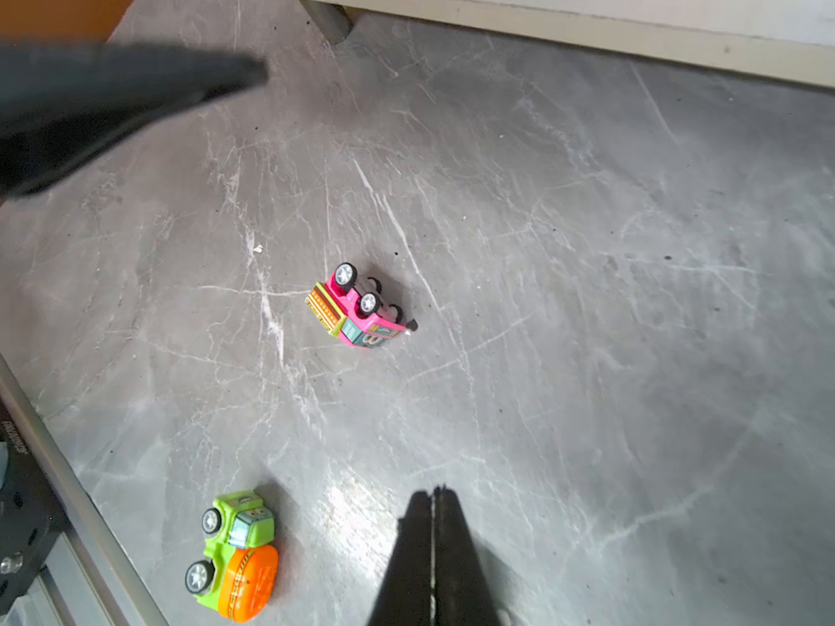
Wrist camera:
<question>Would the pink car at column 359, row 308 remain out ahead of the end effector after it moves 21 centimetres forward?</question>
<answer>no</answer>
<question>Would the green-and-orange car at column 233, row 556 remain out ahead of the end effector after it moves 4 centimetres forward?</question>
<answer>yes</answer>
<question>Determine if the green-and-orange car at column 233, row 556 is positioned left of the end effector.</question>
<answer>yes</answer>
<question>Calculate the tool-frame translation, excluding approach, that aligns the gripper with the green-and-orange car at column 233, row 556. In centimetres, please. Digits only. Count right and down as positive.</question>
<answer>-9.7, 12.6</answer>
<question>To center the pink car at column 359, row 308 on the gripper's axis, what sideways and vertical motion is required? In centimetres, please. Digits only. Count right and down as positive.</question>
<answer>-3.6, 2.8</answer>
